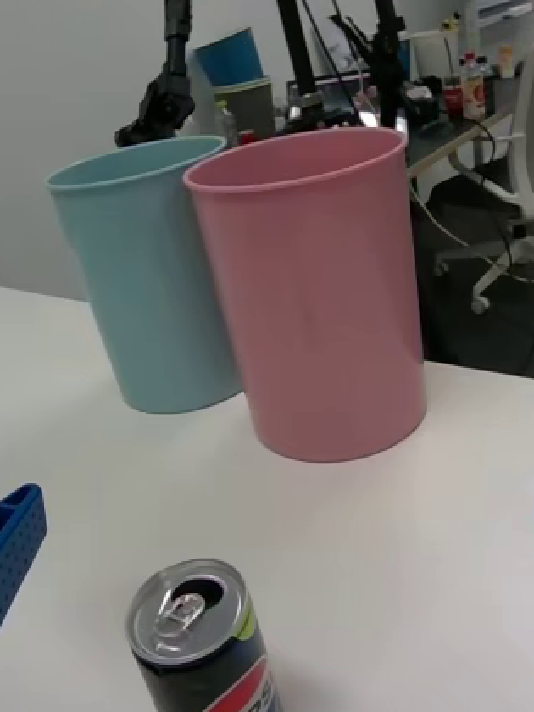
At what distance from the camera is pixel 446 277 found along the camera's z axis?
2821 mm

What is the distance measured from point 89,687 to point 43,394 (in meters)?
0.381

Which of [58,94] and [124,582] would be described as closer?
[124,582]

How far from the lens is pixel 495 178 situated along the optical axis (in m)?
2.386

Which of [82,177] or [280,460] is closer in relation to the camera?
[280,460]

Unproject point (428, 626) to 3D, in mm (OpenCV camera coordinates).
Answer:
(89, 148, 373)

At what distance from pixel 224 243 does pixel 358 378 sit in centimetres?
13.6

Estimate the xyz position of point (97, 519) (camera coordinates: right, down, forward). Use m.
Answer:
(-0.127, 0.122, 0.512)

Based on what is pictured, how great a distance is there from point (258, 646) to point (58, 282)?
170.3 cm

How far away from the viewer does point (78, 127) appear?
1826 millimetres

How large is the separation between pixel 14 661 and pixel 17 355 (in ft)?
1.532

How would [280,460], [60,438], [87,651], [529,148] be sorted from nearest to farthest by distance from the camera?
[87,651], [280,460], [60,438], [529,148]

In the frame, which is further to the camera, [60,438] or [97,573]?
[60,438]

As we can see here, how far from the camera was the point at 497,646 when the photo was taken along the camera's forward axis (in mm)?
353

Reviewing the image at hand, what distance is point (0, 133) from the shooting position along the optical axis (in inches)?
65.21

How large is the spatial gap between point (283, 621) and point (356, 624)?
0.043 metres

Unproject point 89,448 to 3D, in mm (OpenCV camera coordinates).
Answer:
(-157, 81, 601)

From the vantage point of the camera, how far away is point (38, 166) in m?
1.754

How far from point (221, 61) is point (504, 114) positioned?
957mm

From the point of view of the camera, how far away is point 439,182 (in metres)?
2.758

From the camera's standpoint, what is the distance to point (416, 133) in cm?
205.7

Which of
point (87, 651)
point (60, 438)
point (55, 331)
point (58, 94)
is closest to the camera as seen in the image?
point (87, 651)

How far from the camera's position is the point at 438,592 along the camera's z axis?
1.286 feet
